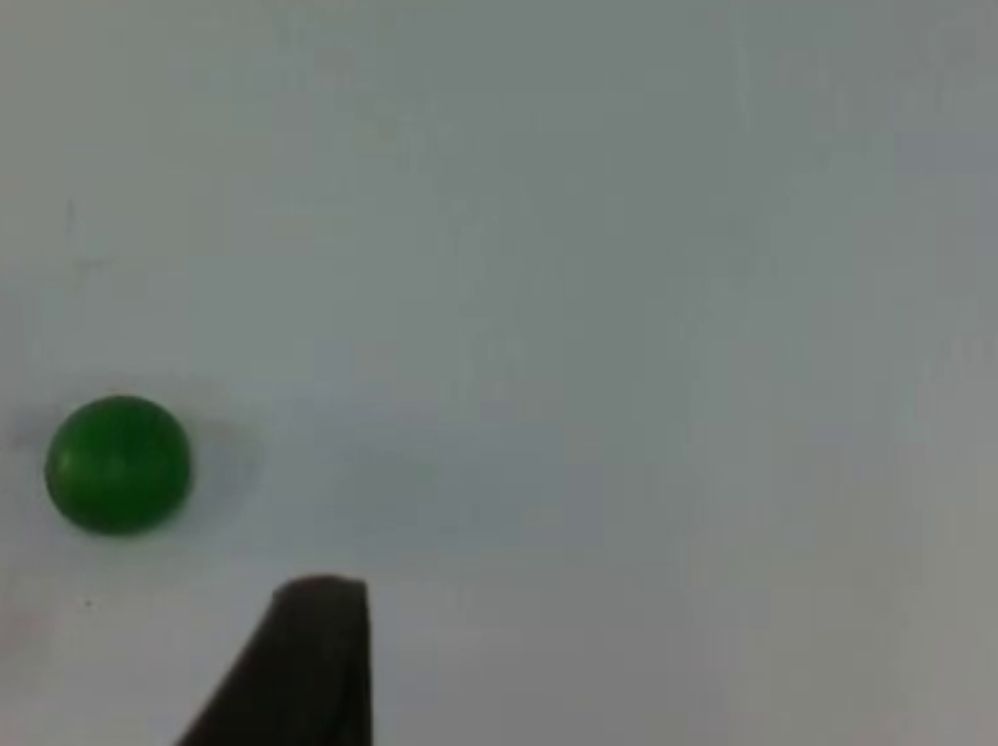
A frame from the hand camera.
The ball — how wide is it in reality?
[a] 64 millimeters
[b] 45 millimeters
b
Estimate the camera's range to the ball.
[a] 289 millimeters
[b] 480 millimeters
b
